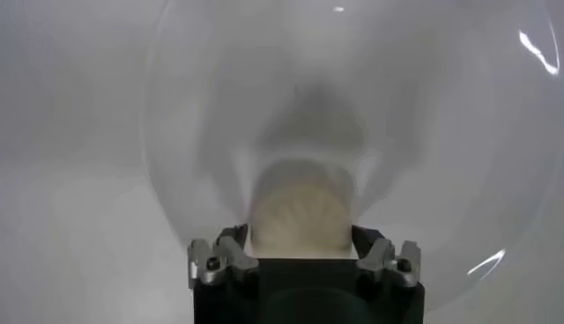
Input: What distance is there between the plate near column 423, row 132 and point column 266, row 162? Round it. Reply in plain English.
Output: Close to 5 inches.
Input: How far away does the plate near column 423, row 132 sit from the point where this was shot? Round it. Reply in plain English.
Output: 9 inches or so.
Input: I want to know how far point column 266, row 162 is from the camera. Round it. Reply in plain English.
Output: Estimated at 9 inches.
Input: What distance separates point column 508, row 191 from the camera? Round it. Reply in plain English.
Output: 10 inches, roughly.
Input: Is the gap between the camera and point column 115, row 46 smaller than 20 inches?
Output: yes
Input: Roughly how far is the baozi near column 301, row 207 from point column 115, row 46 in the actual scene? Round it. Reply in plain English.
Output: Best guess: 8 inches.
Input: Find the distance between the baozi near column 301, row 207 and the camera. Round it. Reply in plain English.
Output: I'd estimate 9 inches.
